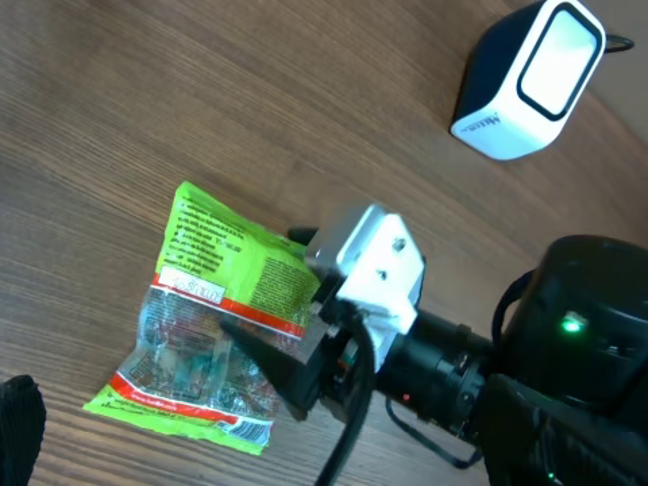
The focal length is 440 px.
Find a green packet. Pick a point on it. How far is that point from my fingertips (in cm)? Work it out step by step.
Where the fingertips would meet: at (258, 399), depth ≈ 9.5 cm
Green packet: at (188, 389), depth ≈ 28.6 cm
Ahead = object depth - fingertip depth = 28.6 - 9.5 = 19.1 cm
Right of the fingertips ≈ -4.8 cm
Down from the fingertips ≈ 6.1 cm
Distance = √(ahead² + right² + down²) = √(19.1² + (-4.8)² + 6.1²) = 20.6 cm
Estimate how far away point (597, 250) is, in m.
0.18
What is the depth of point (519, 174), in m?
0.47
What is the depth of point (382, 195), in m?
0.40
